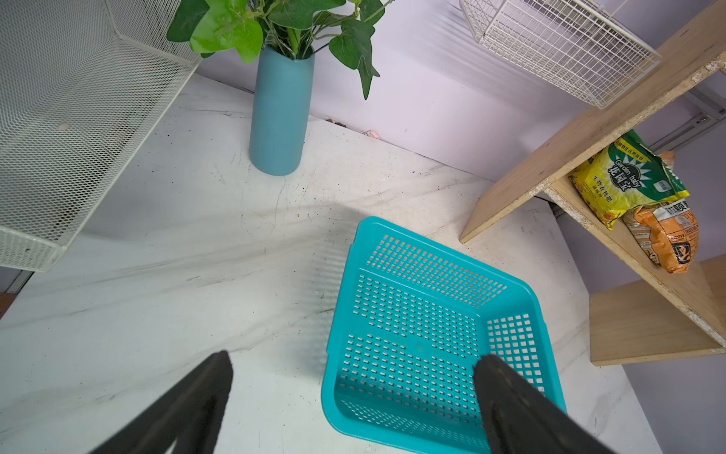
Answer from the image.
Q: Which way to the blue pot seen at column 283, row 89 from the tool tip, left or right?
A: The blue pot seen at column 283, row 89? left.
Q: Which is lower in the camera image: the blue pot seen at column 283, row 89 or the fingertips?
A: The fingertips are lower in the camera image.
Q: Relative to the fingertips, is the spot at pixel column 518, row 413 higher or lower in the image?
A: In the image, the spot at pixel column 518, row 413 appears lower than the fingertips.
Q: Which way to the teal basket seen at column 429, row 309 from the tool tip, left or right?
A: The teal basket seen at column 429, row 309? right.
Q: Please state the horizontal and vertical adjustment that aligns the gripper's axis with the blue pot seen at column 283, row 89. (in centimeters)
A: Go 10.6 centimeters left and 8.5 centimeters up.
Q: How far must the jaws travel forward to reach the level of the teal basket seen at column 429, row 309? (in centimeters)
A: Something like 29.8 centimeters.
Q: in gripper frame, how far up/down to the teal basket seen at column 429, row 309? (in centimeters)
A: Shift 26.4 centimeters down.
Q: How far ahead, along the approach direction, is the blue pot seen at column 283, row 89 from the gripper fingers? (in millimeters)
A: The blue pot seen at column 283, row 89: 337 millimeters.
